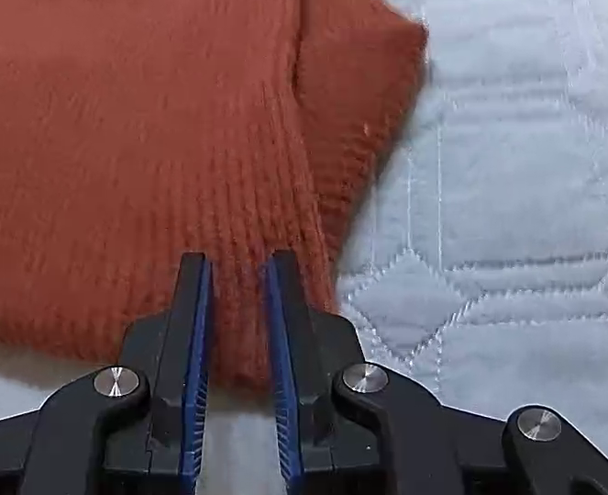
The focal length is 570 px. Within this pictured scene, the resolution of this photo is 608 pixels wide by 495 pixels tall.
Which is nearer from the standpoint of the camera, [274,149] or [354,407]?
[354,407]

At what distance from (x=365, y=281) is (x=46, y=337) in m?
0.082

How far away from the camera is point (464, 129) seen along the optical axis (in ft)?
0.507

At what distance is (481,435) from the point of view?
0.260 feet

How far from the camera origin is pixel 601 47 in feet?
0.518

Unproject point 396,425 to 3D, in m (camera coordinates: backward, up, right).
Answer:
(-0.076, -0.025, 0.013)

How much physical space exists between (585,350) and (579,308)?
0.035ft

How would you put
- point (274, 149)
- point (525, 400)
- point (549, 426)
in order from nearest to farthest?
point (549, 426) → point (525, 400) → point (274, 149)

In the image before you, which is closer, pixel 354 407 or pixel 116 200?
pixel 354 407

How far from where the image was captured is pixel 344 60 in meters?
0.156

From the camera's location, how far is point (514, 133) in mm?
151

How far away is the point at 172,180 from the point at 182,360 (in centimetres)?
6.8

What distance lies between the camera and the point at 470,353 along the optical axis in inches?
4.94

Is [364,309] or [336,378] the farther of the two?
[364,309]

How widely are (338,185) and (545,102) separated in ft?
0.225

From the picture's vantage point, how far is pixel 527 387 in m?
0.119

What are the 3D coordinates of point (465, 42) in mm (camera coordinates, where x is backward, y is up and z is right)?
(-170, 64, 54)

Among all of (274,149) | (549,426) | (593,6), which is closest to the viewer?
(549,426)

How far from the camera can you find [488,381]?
0.121 metres

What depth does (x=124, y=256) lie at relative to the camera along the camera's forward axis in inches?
5.42

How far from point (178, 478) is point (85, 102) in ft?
0.432

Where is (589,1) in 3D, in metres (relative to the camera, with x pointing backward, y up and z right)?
(-0.168, 0.080, 0.104)

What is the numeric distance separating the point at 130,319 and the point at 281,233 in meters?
0.041
